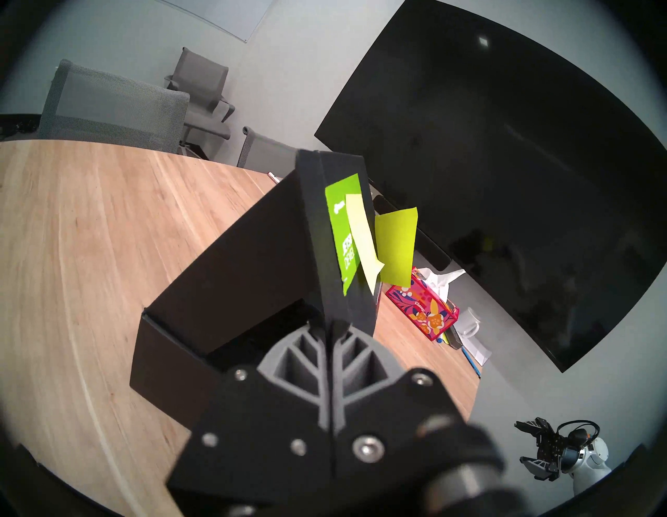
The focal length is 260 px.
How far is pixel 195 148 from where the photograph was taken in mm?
2364

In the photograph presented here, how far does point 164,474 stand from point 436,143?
1.297 metres

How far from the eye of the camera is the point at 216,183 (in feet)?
2.569

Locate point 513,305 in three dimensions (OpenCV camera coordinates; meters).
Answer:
(0.711, 0.191, 0.918)

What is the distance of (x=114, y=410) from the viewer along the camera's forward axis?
0.237 metres

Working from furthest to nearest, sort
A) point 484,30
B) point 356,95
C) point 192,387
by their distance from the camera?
point 356,95 > point 484,30 > point 192,387

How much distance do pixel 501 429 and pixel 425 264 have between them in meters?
0.897

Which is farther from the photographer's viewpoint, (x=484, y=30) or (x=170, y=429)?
(x=484, y=30)

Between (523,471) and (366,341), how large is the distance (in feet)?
5.451

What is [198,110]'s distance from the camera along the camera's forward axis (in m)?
2.025

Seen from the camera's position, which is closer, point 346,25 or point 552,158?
point 552,158

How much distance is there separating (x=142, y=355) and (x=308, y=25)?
2257 mm

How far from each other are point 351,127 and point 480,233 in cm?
84.1

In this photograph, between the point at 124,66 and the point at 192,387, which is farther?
the point at 124,66

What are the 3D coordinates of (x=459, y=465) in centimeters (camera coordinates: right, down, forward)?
(2.7, 4.3, 4.4)

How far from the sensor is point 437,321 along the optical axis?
0.823m

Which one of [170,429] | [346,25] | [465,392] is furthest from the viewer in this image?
[346,25]

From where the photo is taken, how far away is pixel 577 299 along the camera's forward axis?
77.4 cm

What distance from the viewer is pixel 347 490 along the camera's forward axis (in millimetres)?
43

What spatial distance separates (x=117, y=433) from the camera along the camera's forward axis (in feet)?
0.723

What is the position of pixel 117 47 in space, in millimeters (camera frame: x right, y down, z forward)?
(-1603, -1571, 1356)

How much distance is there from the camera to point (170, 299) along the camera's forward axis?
17.9 cm

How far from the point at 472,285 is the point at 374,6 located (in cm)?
173.6
